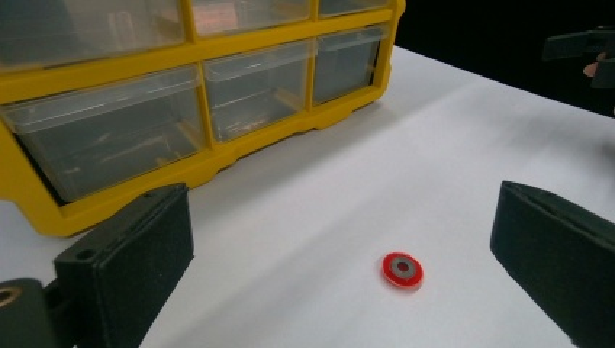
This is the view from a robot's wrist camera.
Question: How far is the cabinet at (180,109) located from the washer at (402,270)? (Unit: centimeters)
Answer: I'd say 21.0 centimeters.

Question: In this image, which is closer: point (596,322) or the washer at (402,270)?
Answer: The nearer one is point (596,322).

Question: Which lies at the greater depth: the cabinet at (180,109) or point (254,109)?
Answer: Point (254,109), it's more distant.

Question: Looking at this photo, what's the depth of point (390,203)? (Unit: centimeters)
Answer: Around 28.6 centimeters.

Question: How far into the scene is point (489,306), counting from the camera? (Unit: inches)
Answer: 8.4 inches, roughly.

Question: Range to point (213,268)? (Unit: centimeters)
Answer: Looks like 22.3 centimeters.

